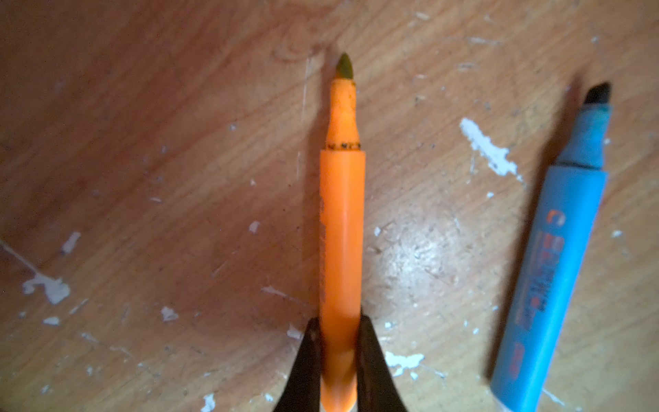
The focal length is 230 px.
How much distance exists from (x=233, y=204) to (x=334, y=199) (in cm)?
4.0

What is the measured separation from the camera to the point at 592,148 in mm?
76

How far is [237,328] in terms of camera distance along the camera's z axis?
0.10m

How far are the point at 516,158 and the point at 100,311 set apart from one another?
0.17 metres

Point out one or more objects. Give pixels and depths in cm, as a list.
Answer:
- orange pen (342, 214): 7.4 cm
- blue pen (556, 267): 8.2 cm
- counter (142, 142): 8.0 cm

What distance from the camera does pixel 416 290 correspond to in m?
0.10

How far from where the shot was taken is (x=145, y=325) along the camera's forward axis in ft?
0.31

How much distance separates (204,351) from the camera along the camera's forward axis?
3.85 inches

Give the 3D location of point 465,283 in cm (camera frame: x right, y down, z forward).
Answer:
(5.4, 3.3, 9.6)

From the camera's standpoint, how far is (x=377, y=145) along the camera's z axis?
0.08 m

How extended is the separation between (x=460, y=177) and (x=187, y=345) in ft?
0.42

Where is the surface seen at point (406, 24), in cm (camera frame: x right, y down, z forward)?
(2.3, -5.4, 7.6)

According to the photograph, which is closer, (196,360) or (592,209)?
(592,209)

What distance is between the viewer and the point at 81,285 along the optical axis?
0.09m

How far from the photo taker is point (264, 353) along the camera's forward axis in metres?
0.10

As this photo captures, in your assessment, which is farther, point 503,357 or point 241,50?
point 503,357

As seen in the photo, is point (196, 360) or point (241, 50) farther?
point (196, 360)

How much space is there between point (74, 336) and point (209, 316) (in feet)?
0.18
